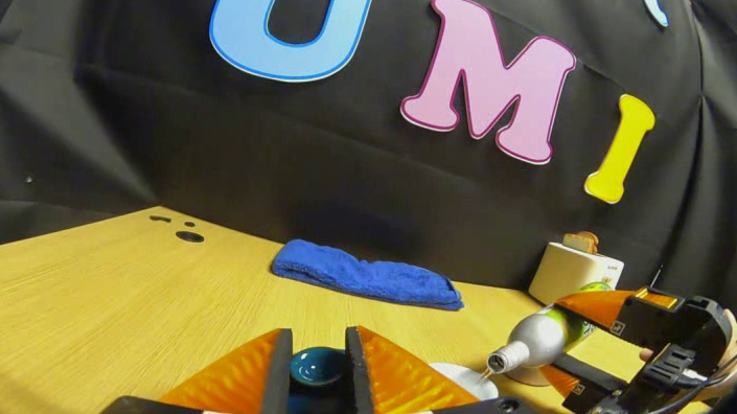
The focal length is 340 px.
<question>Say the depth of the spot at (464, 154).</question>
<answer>Looks like 70 cm.</answer>
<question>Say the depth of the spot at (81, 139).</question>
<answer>Looks like 51 cm.</answer>
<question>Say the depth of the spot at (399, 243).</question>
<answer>Looks like 75 cm.</answer>
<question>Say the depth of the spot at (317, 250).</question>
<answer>Looks like 70 cm.</answer>
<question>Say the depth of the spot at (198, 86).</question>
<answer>Looks like 57 cm.</answer>
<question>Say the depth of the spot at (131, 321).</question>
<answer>Looks like 25 cm.</answer>
